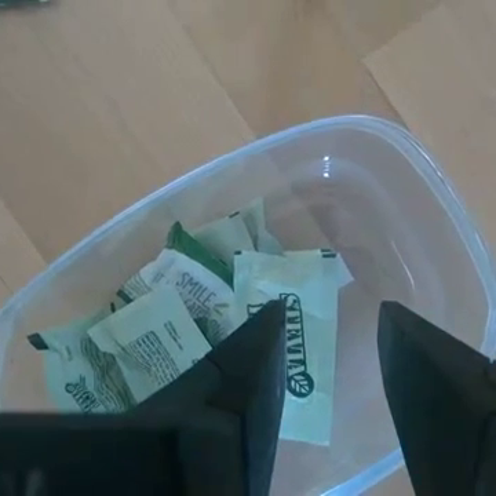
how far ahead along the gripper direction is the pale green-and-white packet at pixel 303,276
Still 34 mm.
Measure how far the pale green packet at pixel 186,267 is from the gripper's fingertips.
approx 60 mm
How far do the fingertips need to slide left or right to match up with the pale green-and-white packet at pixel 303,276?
I'd say 6 mm left.
